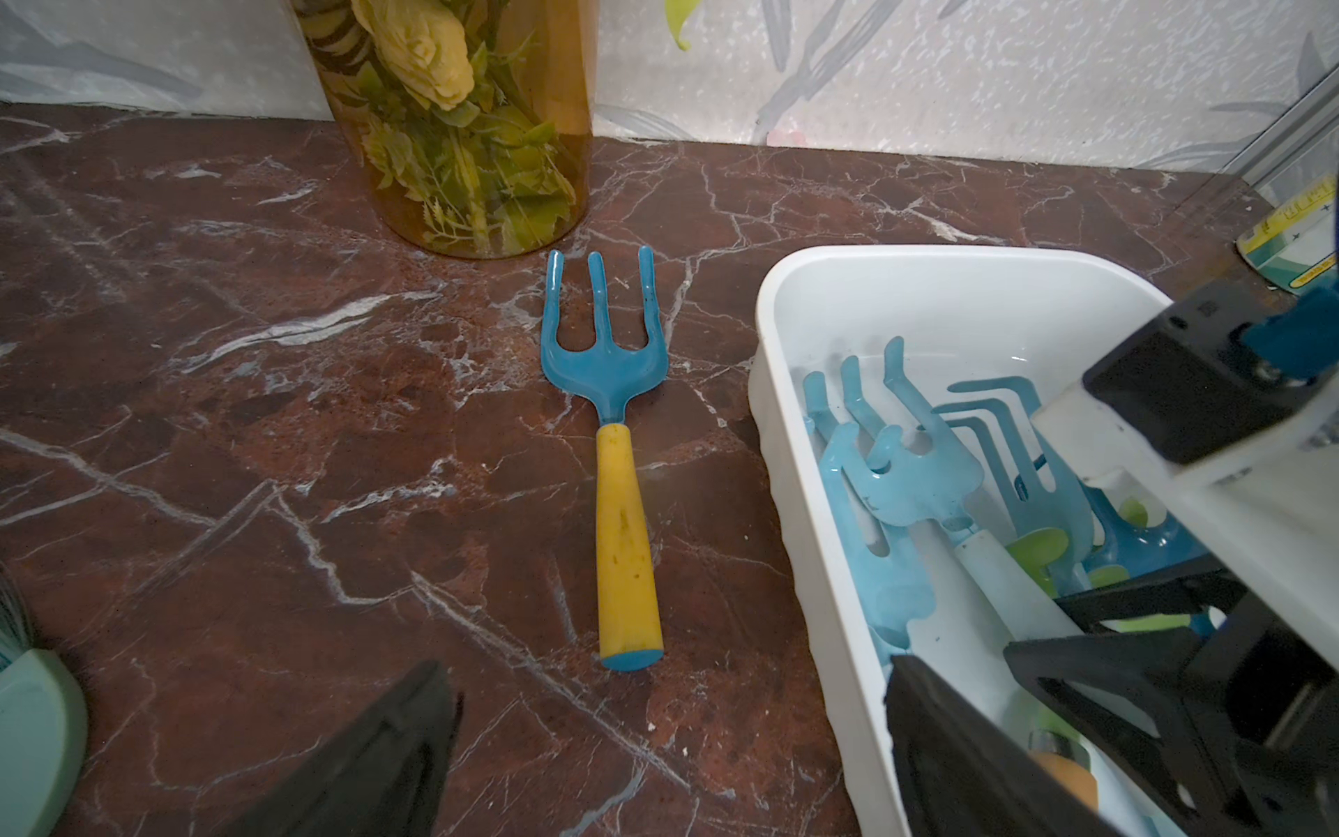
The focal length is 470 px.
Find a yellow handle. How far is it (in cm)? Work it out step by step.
Position in the image: (630, 614)
Endpoints: (622, 424), (632, 669)
Size in pixels = √((632 − 622)² + (669 − 424)²) = 245 px
Actual size ≈ 10.1 cm
Distance from the camera = focal length × actual size ÷ size in pixels = 470 × 10.1 ÷ 245 = 19.4 cm
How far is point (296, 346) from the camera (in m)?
0.25
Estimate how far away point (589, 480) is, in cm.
23.5
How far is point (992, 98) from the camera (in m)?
0.45
